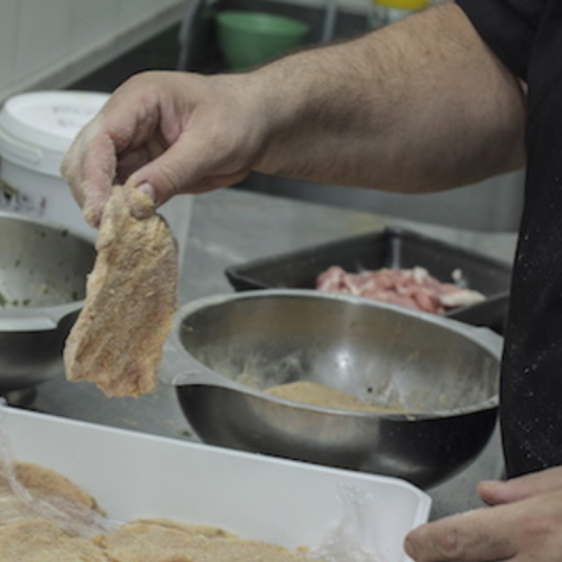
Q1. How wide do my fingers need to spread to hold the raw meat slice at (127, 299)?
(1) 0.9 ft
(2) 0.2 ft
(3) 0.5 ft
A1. (2) 0.2 ft

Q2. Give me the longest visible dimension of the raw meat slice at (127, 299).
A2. 0.5 ft

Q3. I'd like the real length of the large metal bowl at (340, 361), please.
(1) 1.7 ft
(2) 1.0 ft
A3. (2) 1.0 ft

